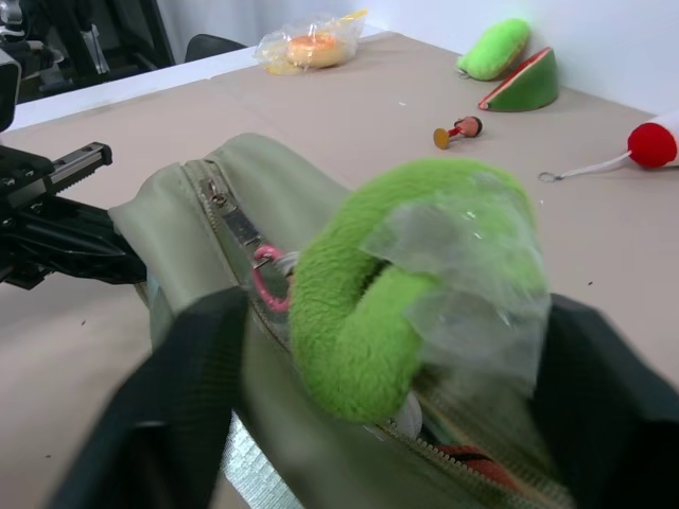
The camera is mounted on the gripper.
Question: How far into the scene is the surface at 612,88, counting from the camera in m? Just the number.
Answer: 0.535

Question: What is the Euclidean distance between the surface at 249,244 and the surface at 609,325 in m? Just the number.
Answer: 0.097

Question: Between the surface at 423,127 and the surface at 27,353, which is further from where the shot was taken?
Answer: surface at 423,127

